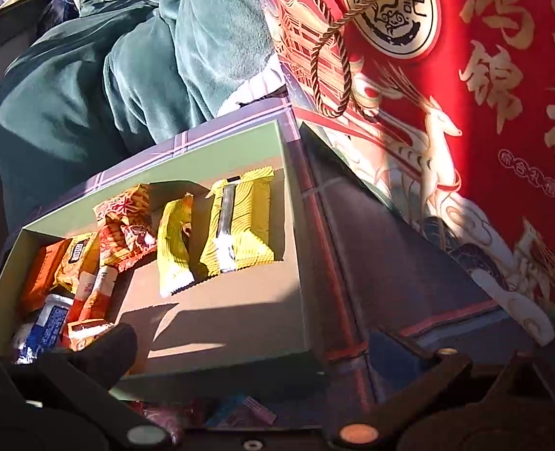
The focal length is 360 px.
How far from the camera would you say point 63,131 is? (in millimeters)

567 millimeters

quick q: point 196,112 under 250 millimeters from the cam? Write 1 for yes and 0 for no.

0

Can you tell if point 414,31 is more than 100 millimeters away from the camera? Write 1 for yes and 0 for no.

1

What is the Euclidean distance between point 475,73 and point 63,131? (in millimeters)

652 millimeters

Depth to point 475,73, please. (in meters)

0.144 meters

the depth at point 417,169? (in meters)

0.235 meters

